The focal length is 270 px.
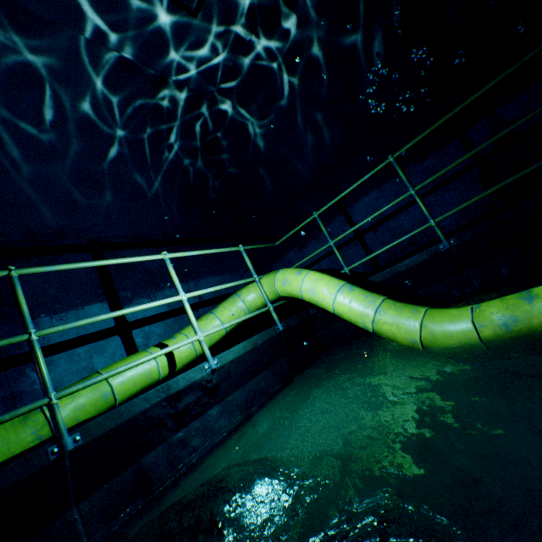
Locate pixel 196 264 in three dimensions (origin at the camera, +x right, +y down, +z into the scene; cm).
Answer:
(-139, -12, 504)

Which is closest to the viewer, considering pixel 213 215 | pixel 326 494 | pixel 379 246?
pixel 326 494

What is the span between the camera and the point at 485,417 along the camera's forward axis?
1.36 m

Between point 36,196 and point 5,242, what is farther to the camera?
point 36,196

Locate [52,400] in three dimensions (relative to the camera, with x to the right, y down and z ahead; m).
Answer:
(-1.44, 0.86, 1.79)

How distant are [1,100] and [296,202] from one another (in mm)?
4529

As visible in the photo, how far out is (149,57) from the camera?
3482 mm

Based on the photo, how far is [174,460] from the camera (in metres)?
2.36

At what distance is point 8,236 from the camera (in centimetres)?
314

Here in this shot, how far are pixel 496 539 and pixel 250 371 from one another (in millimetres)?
2637

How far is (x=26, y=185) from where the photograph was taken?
10.8 feet

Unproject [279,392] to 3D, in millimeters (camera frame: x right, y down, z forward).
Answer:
(100, 1506, 3357)

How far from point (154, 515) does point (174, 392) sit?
0.83 m

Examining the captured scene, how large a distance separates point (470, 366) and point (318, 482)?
5.39 ft

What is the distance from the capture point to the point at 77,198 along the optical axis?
12.3 ft

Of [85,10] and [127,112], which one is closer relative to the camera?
[85,10]

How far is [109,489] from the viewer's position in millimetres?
1985

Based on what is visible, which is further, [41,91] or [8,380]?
[41,91]

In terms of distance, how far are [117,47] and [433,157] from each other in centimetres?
464

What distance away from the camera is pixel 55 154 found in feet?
11.4

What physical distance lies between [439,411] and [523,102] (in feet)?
14.6

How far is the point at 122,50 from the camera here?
10.8 ft

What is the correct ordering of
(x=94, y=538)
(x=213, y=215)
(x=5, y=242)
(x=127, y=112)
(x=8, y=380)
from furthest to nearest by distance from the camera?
(x=213, y=215), (x=127, y=112), (x=5, y=242), (x=8, y=380), (x=94, y=538)
